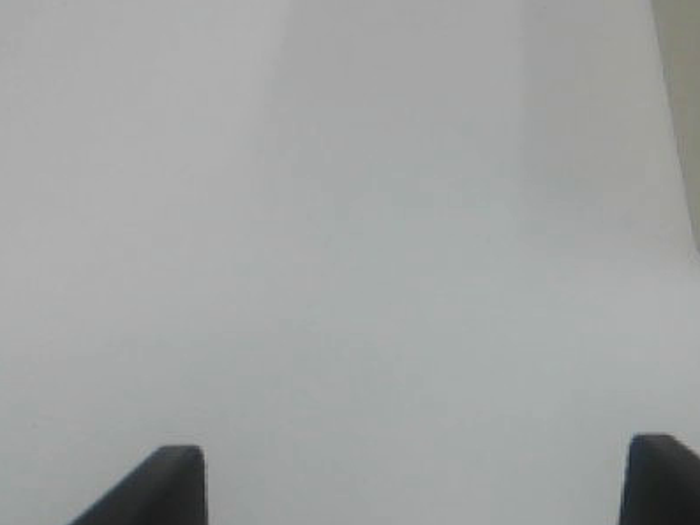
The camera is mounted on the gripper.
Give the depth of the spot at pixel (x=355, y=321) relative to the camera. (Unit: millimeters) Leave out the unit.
417

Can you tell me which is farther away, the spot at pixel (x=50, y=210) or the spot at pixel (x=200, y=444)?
spot at pixel (x=50, y=210)

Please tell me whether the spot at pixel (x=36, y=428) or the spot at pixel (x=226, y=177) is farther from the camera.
spot at pixel (x=226, y=177)

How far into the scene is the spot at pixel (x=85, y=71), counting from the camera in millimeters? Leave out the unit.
548

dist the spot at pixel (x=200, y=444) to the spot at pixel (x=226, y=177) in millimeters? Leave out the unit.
162

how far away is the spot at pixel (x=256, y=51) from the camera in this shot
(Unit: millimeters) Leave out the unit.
552

